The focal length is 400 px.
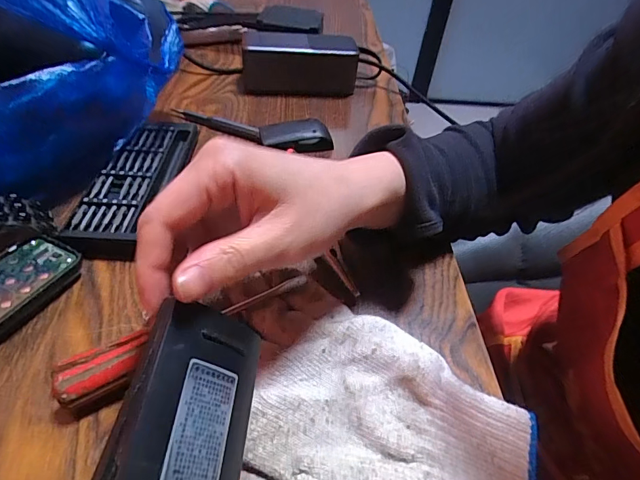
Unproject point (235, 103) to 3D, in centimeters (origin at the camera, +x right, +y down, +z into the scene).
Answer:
(-9.0, -14.6, 43.3)

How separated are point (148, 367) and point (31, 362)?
0.416 ft

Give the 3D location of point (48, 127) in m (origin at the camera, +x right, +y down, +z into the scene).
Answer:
(-0.184, -0.076, 0.274)

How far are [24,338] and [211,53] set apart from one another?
0.41 meters

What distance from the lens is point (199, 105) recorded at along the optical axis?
42.6cm

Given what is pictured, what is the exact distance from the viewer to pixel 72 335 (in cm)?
23.4

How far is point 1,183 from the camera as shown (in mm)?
277

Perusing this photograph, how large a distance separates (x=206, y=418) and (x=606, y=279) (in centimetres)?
21.6

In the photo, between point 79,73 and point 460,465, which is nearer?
point 460,465

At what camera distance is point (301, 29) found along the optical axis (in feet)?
1.52

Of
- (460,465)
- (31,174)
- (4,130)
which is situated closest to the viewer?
(460,465)

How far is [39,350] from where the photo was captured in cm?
22.5

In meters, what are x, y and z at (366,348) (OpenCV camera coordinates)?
(0.026, 0.061, 0.226)

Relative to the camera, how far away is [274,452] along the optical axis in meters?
0.20

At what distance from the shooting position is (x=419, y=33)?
153.5cm

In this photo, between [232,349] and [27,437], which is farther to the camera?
[27,437]

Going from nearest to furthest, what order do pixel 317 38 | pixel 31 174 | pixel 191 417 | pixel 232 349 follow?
pixel 191 417 < pixel 232 349 < pixel 31 174 < pixel 317 38

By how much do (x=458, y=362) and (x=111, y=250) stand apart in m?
0.24

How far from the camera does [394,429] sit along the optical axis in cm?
20.2

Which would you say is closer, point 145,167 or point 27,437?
point 27,437

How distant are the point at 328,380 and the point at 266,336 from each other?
0.04 meters

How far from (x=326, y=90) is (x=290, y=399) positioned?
0.37m

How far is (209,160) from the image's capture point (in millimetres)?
167
